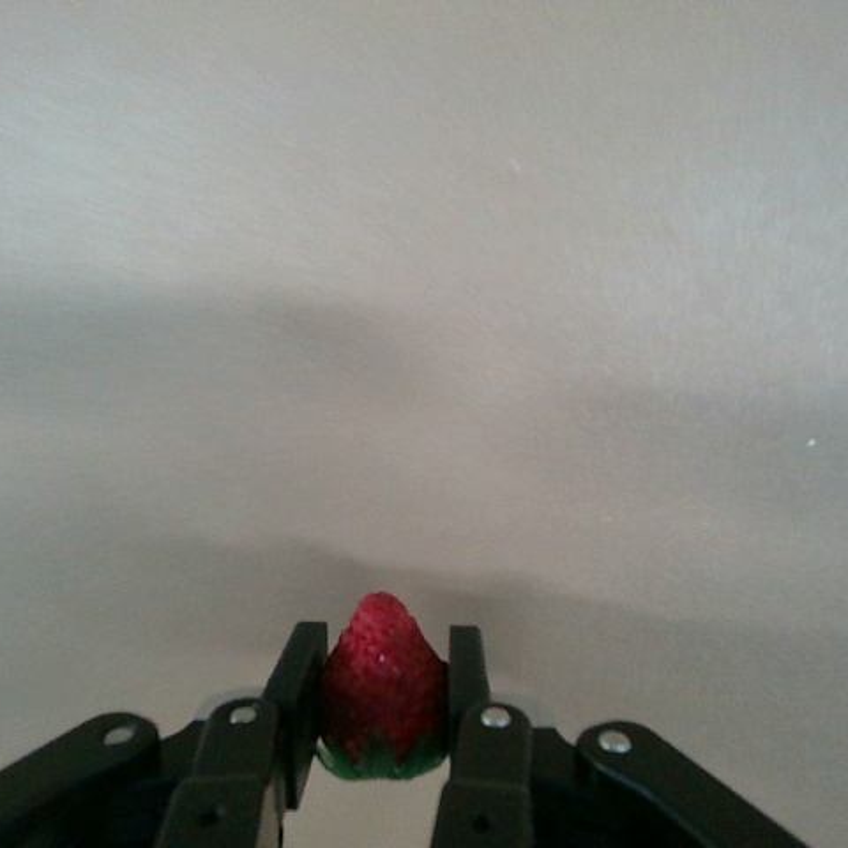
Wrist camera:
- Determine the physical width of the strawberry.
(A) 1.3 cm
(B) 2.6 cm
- B
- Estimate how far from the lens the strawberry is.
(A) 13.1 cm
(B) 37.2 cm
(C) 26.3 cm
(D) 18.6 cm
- A
